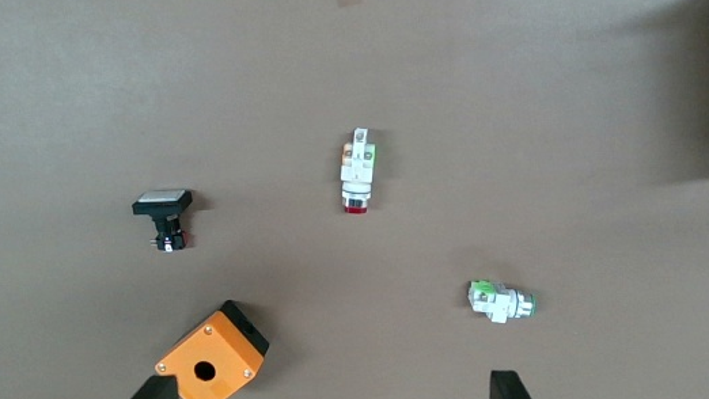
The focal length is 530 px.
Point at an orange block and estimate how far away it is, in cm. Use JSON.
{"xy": [217, 357], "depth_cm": 51.1}
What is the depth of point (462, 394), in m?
0.58
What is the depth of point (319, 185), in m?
0.54
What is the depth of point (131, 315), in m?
0.58
